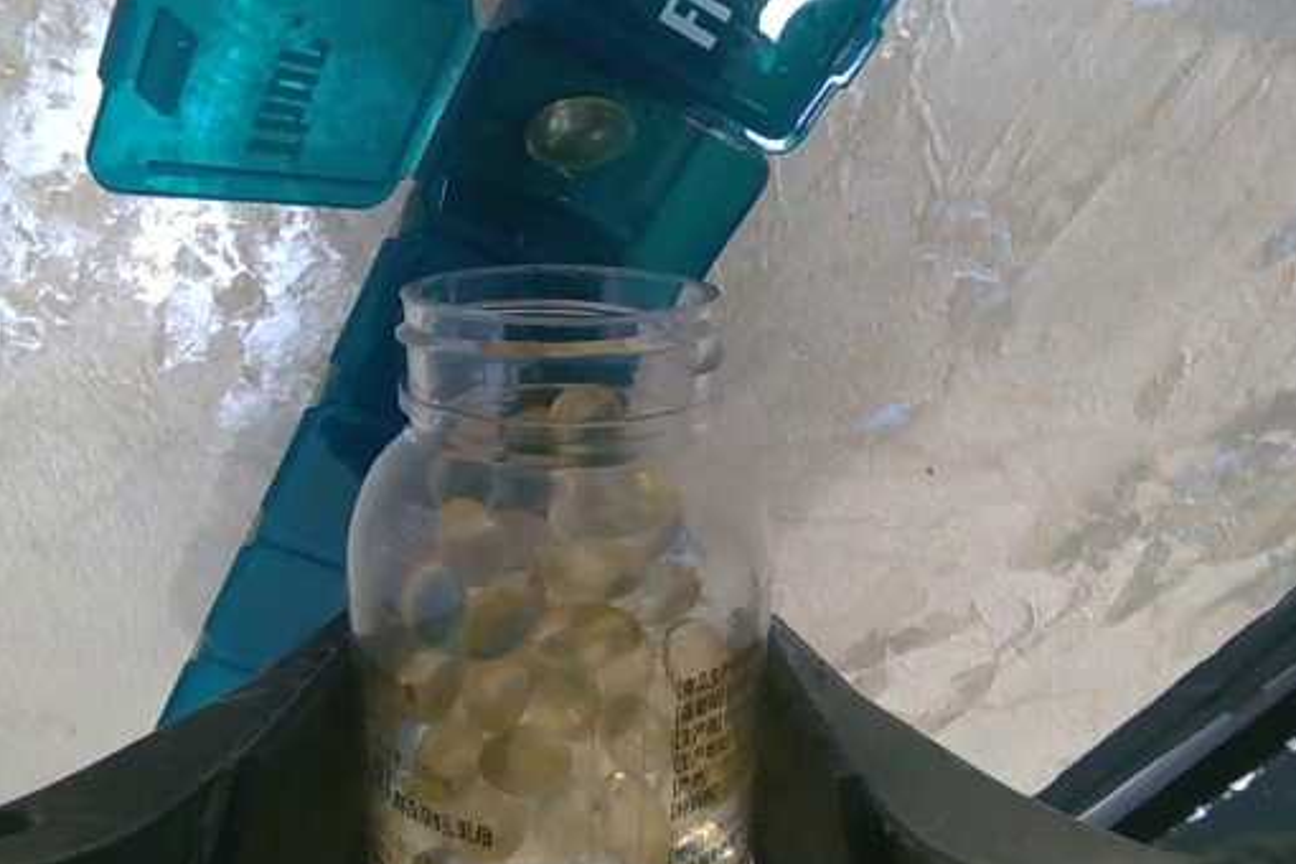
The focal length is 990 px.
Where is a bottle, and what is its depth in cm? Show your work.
Pixel: (557, 552)
Endpoints: (364, 660), (761, 660)
Size in the image = 761 − 364 = 397 px
Real size ≈ 4.5 cm
Distance = focal length × real size / size in the image = 990 × 4.5 / 397 = 11.2 cm
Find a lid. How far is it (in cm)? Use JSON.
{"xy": [280, 64], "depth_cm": 9.6}
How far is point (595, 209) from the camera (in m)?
0.129
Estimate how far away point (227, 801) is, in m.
0.076
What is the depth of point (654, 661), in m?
0.106
